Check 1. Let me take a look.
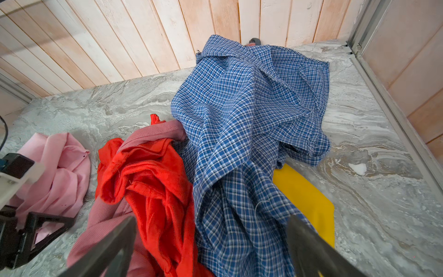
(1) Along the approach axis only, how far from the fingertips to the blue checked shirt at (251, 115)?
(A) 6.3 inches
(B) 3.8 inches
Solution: B
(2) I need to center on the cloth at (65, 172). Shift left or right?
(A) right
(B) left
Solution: B
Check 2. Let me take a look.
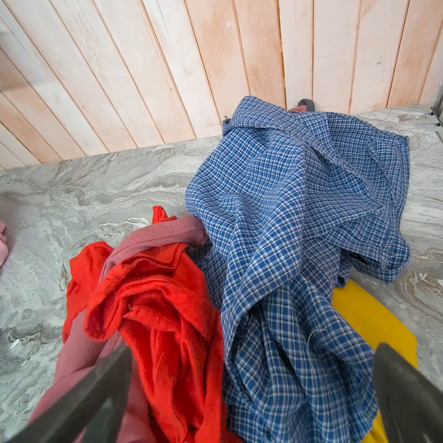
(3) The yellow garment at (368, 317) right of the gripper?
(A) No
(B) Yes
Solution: B
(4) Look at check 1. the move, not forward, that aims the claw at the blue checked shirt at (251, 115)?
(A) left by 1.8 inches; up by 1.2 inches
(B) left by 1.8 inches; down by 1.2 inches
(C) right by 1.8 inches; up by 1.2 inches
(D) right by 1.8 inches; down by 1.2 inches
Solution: C
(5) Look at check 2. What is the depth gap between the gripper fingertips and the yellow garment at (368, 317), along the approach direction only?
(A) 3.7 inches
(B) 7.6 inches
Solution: A
